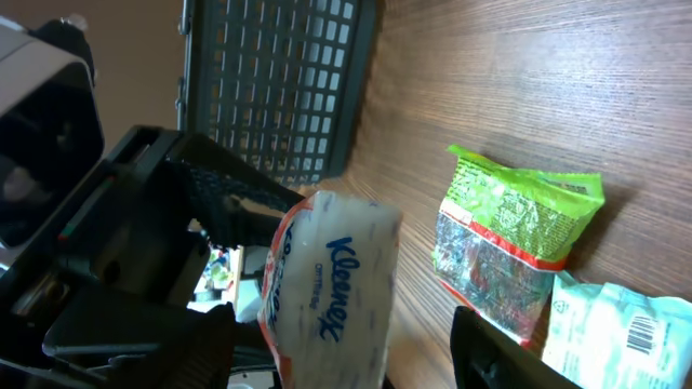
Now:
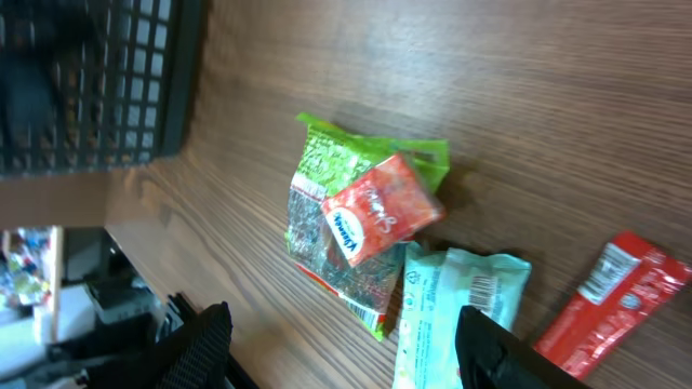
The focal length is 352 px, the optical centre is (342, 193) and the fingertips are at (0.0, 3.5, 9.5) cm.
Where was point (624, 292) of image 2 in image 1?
out of view
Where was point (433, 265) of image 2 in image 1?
[584, 297]
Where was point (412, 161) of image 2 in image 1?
[562, 193]
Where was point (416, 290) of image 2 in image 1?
[564, 320]
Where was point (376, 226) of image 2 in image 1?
[520, 253]
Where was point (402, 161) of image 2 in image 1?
[551, 193]
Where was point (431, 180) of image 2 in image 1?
[582, 213]
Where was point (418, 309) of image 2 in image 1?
[566, 340]
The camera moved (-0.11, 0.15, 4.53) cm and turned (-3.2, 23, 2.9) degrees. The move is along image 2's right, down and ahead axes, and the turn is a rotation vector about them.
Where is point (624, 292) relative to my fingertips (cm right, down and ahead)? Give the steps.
Match in image 1: out of view, so can't triangulate
Estimated depth ≈ 18.6 cm
Right of the camera ≈ 15.1 cm
Down from the camera ≈ 5.3 cm
Offset = (right, down, depth) − fingertips = (15.1, 5.3, 18.6) − (0.0, 3.5, 9.5) = (15.1, 1.8, 9.1) cm
Would closing now pinch that exact spot? no
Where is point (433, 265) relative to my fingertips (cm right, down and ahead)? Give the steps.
Match in image 1: (584, 297)
Lens distortion: small, but the shift is too small to rely on once the turn is undone
Estimated depth ≈ 24.4 cm
Right of the camera = (x − centre x) × depth ÷ focal length = (433 − 342) × 24.4 ÷ 352 = 6.3 cm
Down from the camera = (y − centre y) × depth ÷ focal length = (265 − 193) × 24.4 ÷ 352 = 5.0 cm
Offset = (right, down, depth) − fingertips = (6.3, 5.0, 24.4) − (0.0, 3.5, 9.5) = (6.3, 1.5, 14.9) cm
Would closing now pinch that exact spot? no
